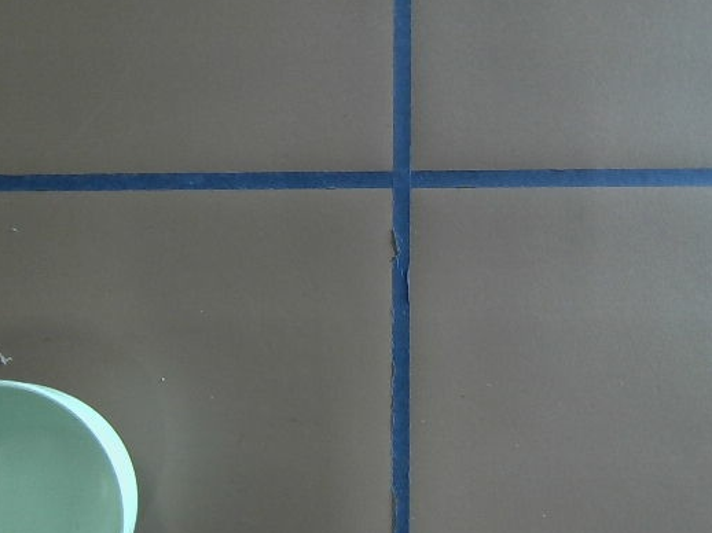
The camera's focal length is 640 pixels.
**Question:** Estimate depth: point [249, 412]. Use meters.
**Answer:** Depth: 0.370 m.

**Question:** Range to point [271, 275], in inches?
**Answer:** Looks like 14.6 in.

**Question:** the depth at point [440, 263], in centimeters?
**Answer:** It's 36.3 cm away.

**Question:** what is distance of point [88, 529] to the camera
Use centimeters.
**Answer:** It's about 36.9 cm away.

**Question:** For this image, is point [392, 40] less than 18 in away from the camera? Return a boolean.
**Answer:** True

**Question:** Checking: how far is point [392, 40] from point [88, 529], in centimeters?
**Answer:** Somewhere around 33.2 cm.

